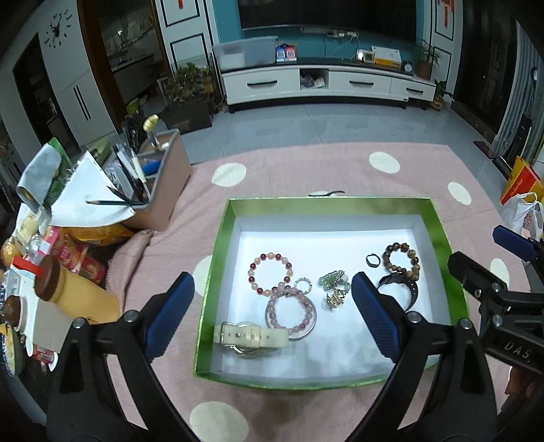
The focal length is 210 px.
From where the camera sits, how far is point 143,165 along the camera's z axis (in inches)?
13.42

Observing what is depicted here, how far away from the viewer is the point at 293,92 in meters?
1.478

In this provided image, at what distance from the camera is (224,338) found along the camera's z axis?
6.53 inches

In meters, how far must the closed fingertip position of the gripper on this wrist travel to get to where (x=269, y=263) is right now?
0.146

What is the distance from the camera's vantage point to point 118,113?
173.9cm

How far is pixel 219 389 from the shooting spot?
174mm

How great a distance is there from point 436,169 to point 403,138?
3.772 ft

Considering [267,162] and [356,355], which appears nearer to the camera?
[356,355]

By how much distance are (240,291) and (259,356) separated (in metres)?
0.087

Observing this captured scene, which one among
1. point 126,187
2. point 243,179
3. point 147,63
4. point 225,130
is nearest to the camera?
point 126,187

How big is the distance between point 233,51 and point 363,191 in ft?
5.018

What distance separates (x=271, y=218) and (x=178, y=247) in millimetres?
156

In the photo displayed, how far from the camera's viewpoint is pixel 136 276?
0.273m

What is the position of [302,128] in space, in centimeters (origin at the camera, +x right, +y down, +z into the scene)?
(20.9, -60.8, 136.2)

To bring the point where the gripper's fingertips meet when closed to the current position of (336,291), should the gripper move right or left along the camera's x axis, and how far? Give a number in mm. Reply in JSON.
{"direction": "right", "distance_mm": 77}

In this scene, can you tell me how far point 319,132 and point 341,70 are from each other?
2.127 ft

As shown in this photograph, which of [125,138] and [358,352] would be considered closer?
[358,352]

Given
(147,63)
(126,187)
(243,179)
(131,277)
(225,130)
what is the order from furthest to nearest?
(147,63)
(225,130)
(243,179)
(126,187)
(131,277)

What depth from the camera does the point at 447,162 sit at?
14.94 inches

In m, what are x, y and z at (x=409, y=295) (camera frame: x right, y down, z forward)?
(0.182, 0.106, 0.218)

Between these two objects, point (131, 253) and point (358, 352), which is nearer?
point (358, 352)

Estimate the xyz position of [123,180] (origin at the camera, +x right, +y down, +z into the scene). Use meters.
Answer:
(-0.254, -0.060, 0.287)

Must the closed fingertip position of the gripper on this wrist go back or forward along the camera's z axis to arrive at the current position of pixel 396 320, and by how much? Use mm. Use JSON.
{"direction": "back", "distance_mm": 66}

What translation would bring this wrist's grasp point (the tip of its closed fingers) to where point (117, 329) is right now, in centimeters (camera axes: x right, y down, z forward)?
(-5.9, 0.9, -7.6)

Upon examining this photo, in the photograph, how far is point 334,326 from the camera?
213 millimetres

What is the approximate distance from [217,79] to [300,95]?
0.735 metres

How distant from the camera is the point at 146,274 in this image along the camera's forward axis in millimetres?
276
